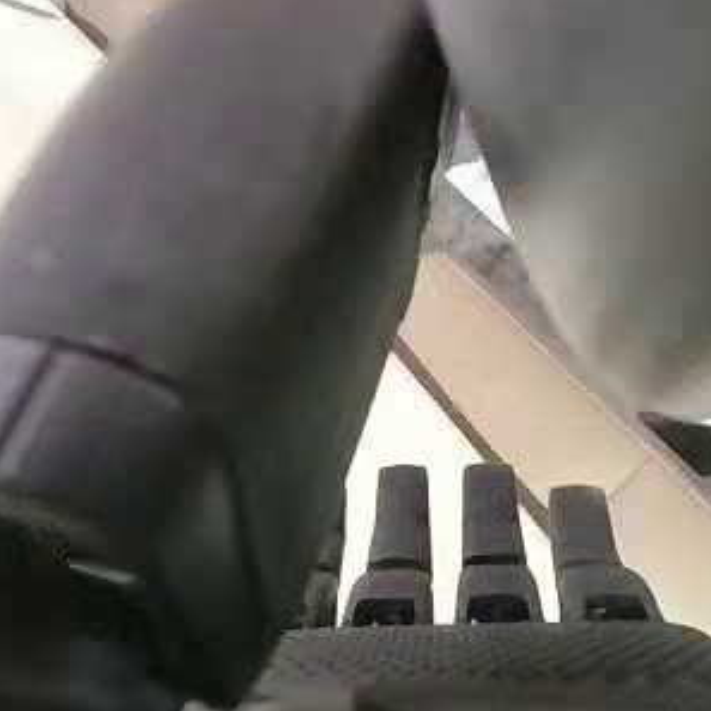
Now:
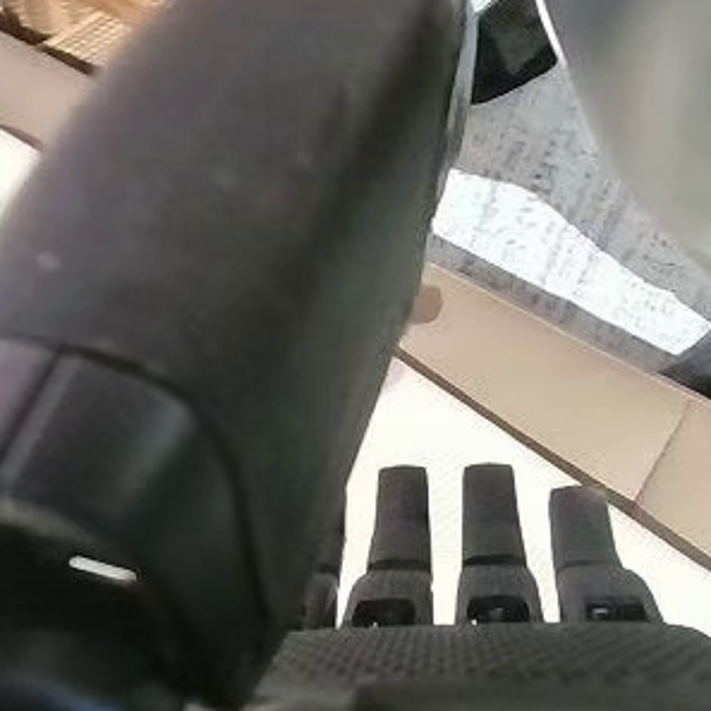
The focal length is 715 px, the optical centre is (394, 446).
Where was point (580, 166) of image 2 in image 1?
hidden
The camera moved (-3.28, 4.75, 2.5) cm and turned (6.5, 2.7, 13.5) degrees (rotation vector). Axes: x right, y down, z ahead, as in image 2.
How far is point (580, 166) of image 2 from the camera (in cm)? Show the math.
Same point in image 1: hidden, so can't triangulate
Estimated depth ≈ 60.4 cm
